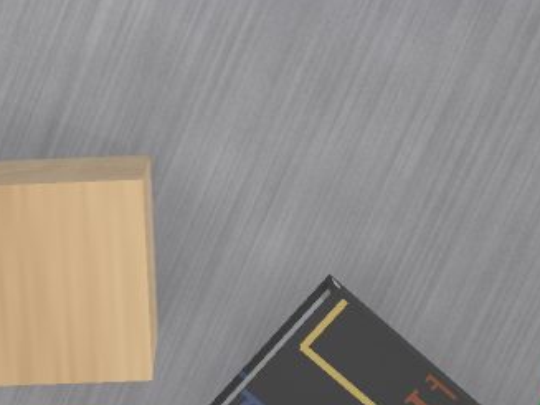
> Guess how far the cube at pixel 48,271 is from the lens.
Around 24.5 centimeters
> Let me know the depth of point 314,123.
Around 28.8 centimeters
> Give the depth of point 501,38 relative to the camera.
Around 28.8 centimeters
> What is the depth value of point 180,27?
Around 28.2 centimeters
